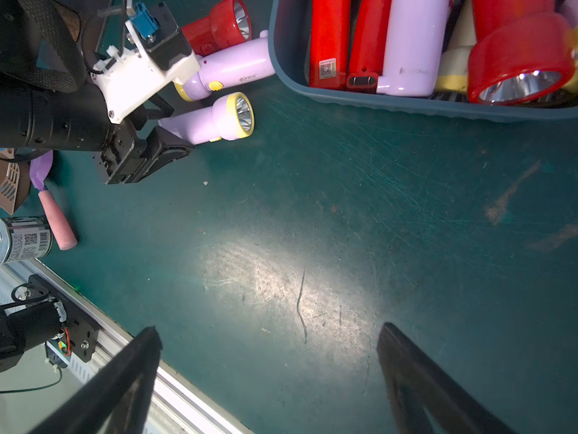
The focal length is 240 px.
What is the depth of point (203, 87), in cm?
28.7
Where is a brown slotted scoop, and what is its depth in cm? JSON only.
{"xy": [8, 184], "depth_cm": 48.8}
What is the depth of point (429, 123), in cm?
22.8
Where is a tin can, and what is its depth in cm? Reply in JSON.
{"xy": [18, 238], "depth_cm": 41.2}
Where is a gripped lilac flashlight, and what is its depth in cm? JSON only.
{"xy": [211, 122], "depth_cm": 27.2}
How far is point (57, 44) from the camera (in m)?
0.159
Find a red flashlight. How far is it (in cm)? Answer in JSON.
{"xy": [218, 27], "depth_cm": 26.3}
